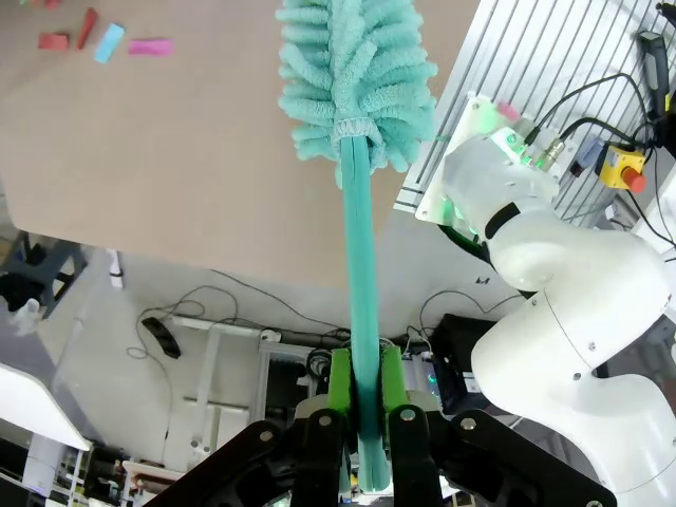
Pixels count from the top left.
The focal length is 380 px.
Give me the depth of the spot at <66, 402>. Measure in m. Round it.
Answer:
~2.85 m.
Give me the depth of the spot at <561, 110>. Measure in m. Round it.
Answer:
~0.54 m.
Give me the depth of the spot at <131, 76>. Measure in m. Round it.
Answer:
~0.35 m.
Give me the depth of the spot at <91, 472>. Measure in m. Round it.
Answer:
~3.52 m.
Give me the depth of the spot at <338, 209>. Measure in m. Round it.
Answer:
~0.50 m.
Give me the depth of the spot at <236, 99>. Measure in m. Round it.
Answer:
~0.39 m.
